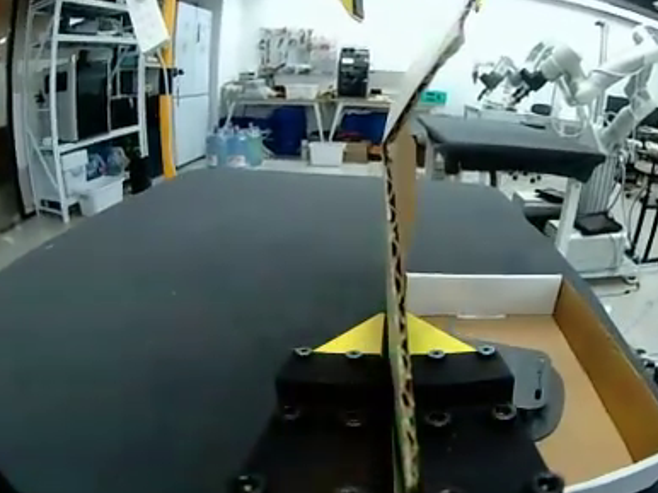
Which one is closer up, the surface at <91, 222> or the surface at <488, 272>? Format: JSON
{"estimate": "surface at <488, 272>"}

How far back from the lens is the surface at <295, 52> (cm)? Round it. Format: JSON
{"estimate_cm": 438}

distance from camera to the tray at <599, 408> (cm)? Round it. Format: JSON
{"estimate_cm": 17}

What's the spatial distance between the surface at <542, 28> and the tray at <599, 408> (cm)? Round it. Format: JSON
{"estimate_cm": 522}

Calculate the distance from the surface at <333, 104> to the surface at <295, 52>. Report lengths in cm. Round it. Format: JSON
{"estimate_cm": 105}

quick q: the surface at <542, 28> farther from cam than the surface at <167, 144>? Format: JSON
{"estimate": true}

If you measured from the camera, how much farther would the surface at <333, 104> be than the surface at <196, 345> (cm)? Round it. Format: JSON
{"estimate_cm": 393}

